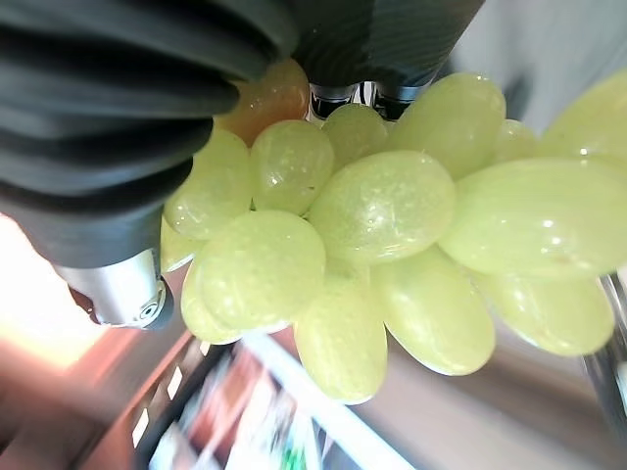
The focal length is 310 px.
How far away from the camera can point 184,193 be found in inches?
2.98

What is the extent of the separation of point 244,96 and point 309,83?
2.5cm

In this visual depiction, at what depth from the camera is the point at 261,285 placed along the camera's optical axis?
6.9 centimetres

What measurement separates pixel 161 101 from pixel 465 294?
8.3 centimetres

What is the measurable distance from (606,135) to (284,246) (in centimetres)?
7.6

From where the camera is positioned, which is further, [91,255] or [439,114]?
[439,114]

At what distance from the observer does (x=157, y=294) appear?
9.3cm

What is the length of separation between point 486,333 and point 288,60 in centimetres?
9.6

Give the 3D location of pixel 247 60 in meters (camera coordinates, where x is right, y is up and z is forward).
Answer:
(-0.009, 0.033, 0.054)

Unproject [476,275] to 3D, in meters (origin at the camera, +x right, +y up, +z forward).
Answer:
(0.047, -0.006, 0.083)

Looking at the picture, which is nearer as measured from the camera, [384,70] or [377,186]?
[377,186]

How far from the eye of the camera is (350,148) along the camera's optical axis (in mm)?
95

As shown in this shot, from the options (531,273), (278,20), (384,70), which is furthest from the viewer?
(384,70)

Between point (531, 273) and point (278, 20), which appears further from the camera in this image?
point (531, 273)

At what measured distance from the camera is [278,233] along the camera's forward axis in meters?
0.073

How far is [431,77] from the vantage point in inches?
4.24

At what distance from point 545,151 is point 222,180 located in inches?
3.24

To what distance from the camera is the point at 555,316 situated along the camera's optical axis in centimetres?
7.7

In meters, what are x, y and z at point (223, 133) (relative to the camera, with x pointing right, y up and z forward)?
(-0.020, 0.032, 0.084)

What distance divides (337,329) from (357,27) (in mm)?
77

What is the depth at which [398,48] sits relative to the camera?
0.286 ft

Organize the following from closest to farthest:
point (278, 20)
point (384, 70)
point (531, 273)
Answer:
point (278, 20)
point (531, 273)
point (384, 70)

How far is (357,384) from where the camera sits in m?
0.086
